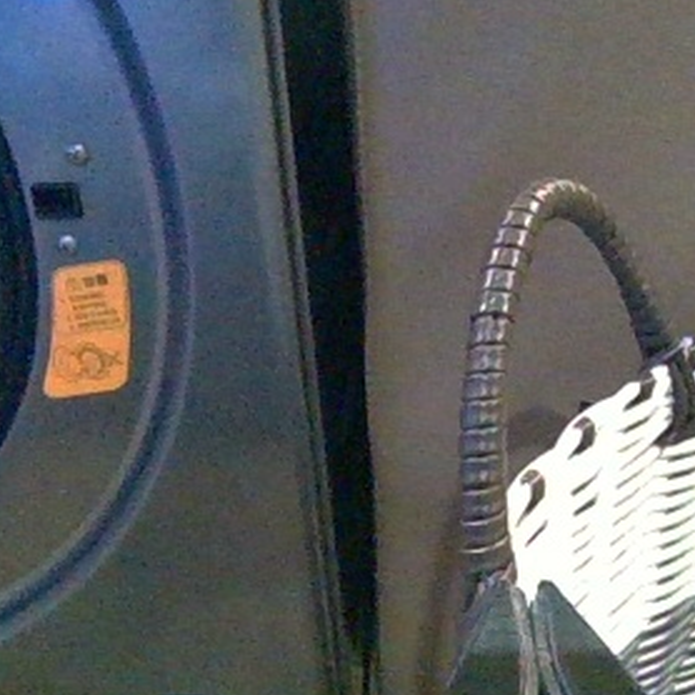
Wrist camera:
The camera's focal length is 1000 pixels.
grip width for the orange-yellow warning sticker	1.3 inches
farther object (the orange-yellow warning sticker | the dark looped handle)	The orange-yellow warning sticker
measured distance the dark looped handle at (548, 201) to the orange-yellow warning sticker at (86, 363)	9.4 inches
